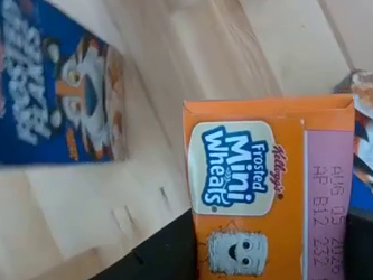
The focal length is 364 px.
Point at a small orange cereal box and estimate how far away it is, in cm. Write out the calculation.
Position in the image: (268, 224)
Edge pixels: (194, 226), (344, 226)
Span in the image = 344 - 194 = 150 px
Actual span ≈ 3.6 cm
Depth = focal length × actual span / span in the image = 364 × 3.6 / 150 = 8.7 cm
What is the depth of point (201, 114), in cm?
8.5
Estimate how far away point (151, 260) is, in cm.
7.0
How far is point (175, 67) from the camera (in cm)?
23.1
